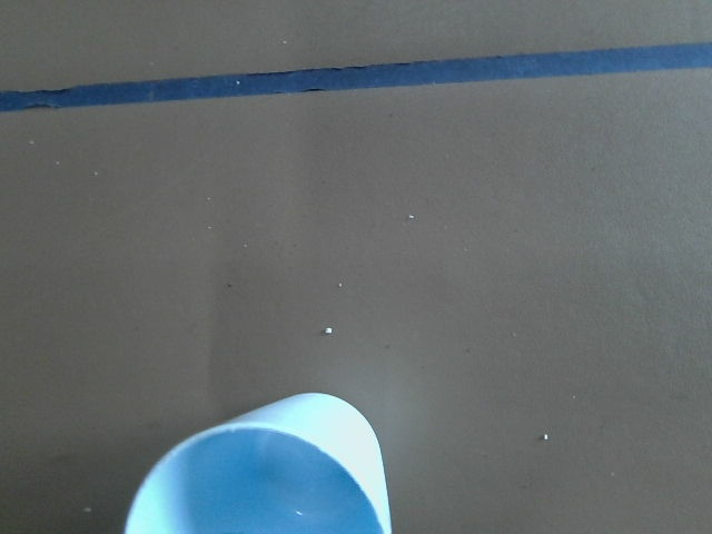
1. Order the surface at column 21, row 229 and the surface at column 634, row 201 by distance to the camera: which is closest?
The surface at column 634, row 201.
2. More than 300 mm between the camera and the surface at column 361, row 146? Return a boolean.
False
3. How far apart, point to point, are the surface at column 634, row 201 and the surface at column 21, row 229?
~277 mm.
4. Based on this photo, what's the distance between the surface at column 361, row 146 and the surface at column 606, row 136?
~103 mm.
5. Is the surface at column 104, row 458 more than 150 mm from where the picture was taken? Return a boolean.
True
